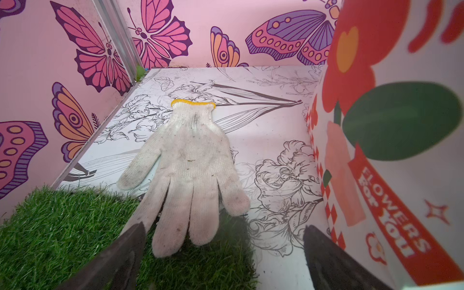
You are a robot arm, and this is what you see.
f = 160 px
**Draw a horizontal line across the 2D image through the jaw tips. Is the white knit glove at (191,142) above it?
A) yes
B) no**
A)

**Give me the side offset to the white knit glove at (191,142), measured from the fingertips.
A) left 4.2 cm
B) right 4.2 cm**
A)

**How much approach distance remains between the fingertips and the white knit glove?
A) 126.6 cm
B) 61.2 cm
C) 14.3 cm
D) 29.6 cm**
C)

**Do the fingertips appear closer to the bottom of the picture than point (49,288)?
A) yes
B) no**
B)

